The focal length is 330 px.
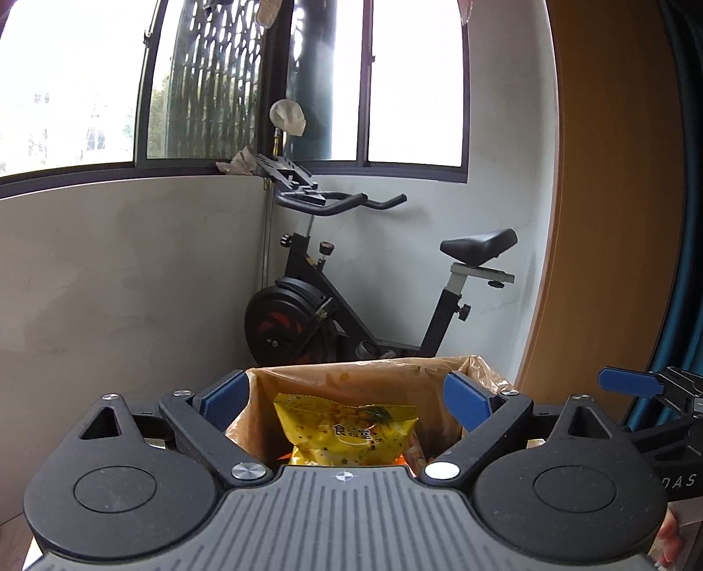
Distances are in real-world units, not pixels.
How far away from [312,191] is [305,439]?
102.9cm

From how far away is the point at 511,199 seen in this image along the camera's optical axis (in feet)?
3.443

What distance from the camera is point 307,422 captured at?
230mm

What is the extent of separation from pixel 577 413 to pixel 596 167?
617mm

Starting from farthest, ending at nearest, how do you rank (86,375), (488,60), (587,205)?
(488,60)
(86,375)
(587,205)

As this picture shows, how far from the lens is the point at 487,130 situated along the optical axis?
3.400 ft

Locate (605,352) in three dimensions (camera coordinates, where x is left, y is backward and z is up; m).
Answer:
(-0.542, -0.526, -0.121)

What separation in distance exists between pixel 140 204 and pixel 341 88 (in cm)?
108.6

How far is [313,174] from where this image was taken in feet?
4.925

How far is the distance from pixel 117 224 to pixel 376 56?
1327 mm

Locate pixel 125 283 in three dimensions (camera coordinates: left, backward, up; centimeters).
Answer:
(75.6, -93.8, 3.7)

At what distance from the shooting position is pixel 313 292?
1.227 metres

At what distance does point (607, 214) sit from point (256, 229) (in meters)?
1.383

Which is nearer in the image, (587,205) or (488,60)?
(587,205)

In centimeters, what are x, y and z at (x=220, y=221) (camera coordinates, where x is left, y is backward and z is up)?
(53.3, -129.1, 31.1)

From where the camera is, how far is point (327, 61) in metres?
1.392

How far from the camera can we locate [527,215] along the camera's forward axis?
40.46 inches

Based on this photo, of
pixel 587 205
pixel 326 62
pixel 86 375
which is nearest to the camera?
pixel 587 205

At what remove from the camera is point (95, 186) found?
76.4 cm

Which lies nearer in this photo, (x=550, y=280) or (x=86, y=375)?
(x=550, y=280)

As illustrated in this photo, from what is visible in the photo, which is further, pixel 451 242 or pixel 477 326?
pixel 477 326

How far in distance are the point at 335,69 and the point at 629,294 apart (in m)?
1.592

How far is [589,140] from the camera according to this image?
44.5 cm
